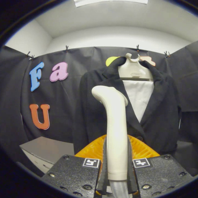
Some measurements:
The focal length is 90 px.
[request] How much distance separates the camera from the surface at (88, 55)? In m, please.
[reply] About 0.785 meters
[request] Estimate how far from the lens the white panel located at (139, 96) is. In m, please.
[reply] About 0.261 meters
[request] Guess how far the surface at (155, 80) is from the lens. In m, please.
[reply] About 0.266 meters
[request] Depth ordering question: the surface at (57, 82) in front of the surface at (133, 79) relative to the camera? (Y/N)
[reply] N
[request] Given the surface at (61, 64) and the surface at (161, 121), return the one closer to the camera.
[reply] The surface at (161, 121)
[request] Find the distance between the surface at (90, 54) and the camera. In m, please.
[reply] About 0.785 meters
